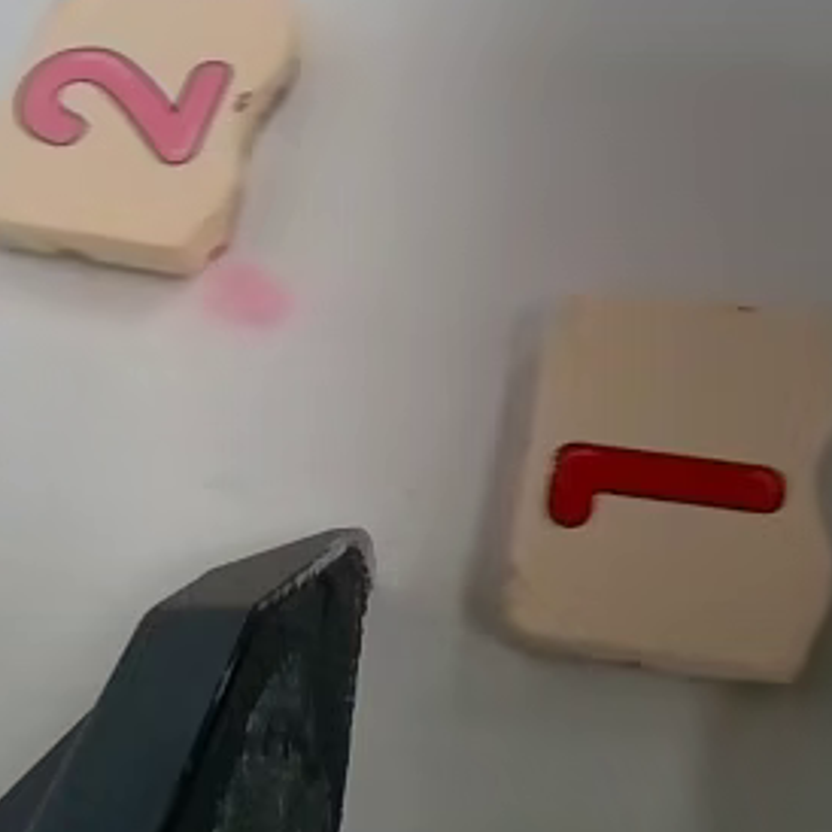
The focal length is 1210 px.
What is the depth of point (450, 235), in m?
0.124
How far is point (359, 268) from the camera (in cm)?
12.2
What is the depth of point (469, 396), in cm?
11.5
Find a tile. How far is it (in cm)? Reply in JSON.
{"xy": [666, 490], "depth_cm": 10.8}
